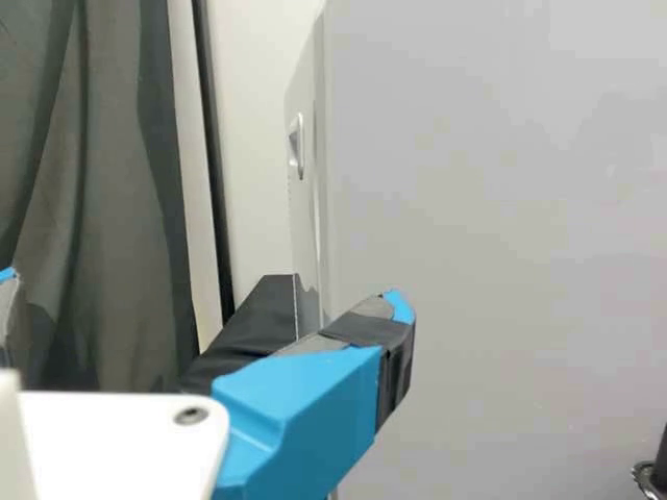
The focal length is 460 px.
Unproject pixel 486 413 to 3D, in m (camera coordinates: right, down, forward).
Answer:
(0.092, 0.095, 0.278)

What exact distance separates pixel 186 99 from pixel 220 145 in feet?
0.427

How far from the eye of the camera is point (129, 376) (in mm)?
967

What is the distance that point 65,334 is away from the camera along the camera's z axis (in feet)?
2.789

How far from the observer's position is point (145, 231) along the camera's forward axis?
0.966 m

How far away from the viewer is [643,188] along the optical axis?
257mm

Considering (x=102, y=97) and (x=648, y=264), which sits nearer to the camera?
(x=648, y=264)

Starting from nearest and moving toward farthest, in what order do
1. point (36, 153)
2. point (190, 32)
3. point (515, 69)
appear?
1. point (515, 69)
2. point (36, 153)
3. point (190, 32)

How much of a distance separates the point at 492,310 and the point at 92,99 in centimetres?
86.2

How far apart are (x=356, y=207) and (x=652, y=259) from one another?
0.555ft

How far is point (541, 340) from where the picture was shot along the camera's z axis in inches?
10.63

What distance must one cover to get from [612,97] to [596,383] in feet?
0.531

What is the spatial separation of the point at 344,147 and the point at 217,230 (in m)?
1.009

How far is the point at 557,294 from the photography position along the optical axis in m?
0.265

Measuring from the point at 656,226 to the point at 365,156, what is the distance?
0.166m

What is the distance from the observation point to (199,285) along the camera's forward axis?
1208mm

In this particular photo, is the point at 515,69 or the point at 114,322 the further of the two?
the point at 114,322

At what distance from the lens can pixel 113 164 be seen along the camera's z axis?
898 mm

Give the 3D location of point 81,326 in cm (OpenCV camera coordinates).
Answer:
(-46.8, 14.0, 88.5)

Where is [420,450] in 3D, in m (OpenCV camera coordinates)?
(0.054, 0.119, 0.281)

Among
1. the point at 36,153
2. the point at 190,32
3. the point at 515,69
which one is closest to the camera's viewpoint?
the point at 515,69

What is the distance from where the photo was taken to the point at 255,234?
4.049 ft

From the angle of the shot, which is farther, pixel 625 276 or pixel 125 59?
pixel 125 59
